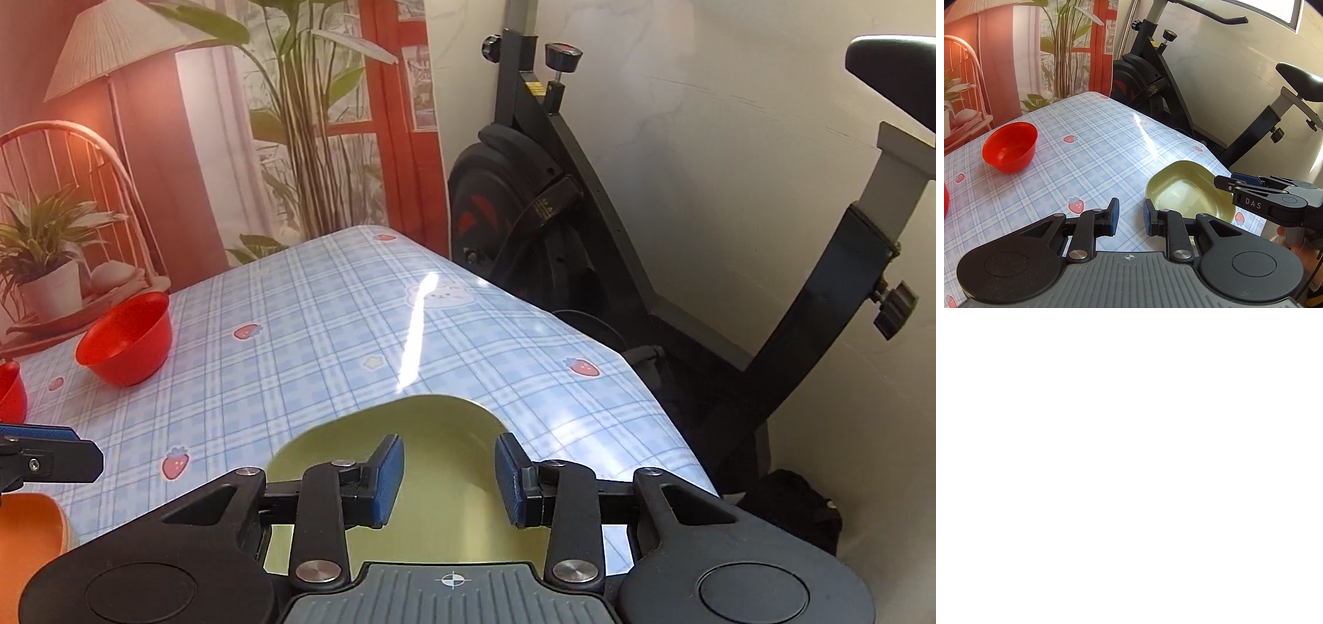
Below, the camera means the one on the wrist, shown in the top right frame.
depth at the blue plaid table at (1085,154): 33.1cm
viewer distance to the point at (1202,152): 41.0cm
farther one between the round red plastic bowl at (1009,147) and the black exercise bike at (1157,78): the black exercise bike
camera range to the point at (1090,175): 30.1cm
